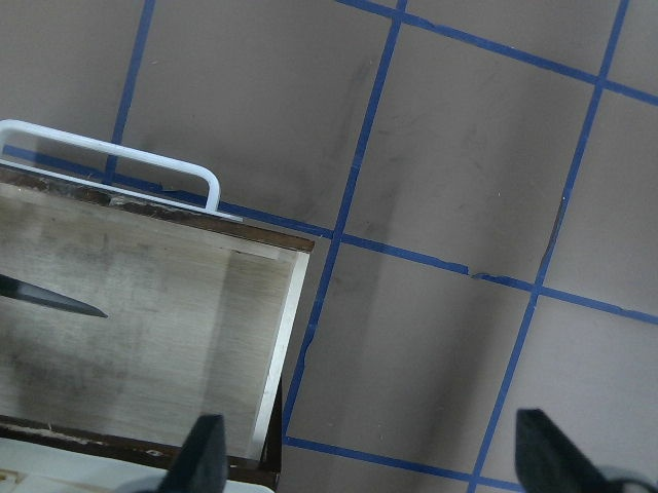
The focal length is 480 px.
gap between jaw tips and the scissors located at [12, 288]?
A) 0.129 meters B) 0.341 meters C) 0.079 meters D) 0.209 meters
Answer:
B
